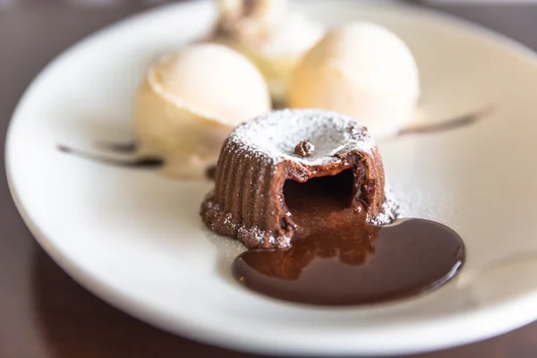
**Question:** Which has the lower depth value, the chocolate sauce puddle seen at (x=349, y=255) or the scoop of vanilla ice cream seen at (x=196, y=105)? Tell me briefly.
**Answer:** Should be the chocolate sauce puddle.

**Question:** Is it point (x=207, y=62) or the chocolate lava cake seen at (x=289, y=166) that's closer to the camera? Tell me briefly.
**Answer:** The chocolate lava cake seen at (x=289, y=166) is in front.

**Question:** Tell me the distance from the camera to the opening in cake seen at (x=319, y=193). (in cm) Tell me briefly.
**Answer:** Maybe 38.1 cm.

**Question:** Is point (x=152, y=221) at a shallower depth than point (x=134, y=39)?
**Answer:** Yep.

